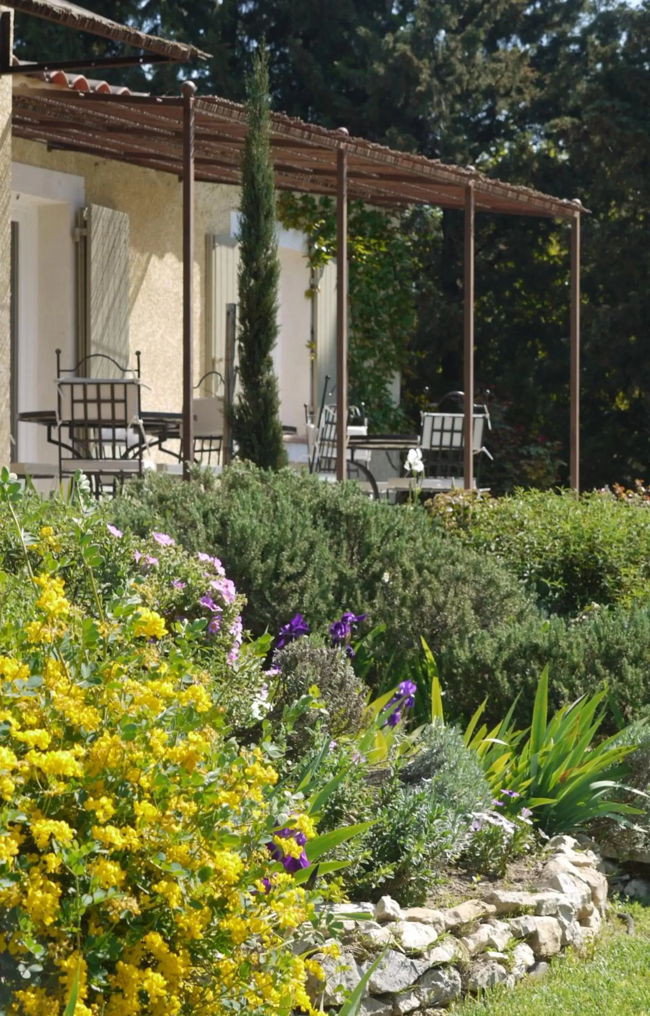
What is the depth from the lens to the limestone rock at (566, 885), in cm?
800.0
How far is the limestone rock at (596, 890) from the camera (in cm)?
838.3
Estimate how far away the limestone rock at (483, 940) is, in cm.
728.5
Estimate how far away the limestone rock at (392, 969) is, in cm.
672.7
